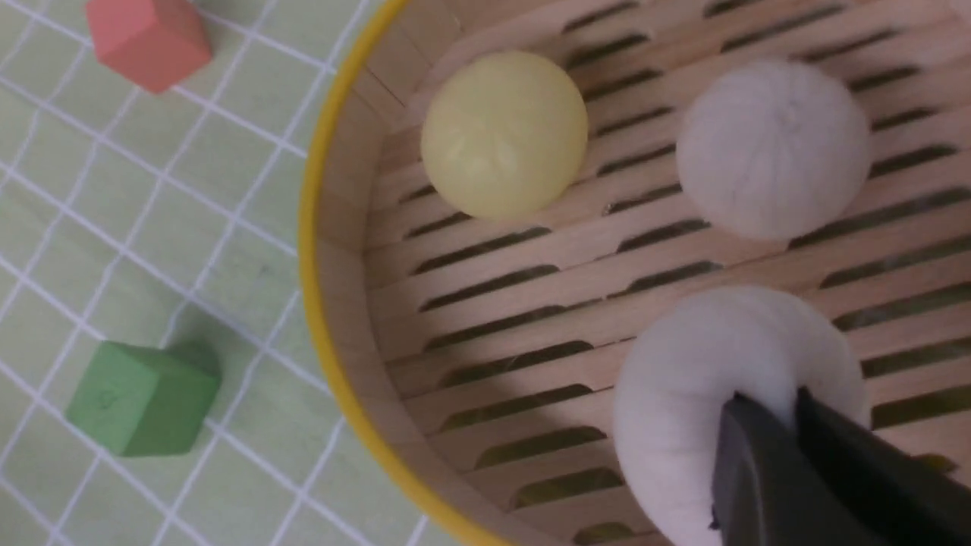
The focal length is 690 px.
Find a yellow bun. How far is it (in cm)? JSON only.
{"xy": [504, 132], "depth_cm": 21.0}
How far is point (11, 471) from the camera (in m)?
0.34
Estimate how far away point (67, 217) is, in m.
0.37
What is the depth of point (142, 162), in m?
0.36
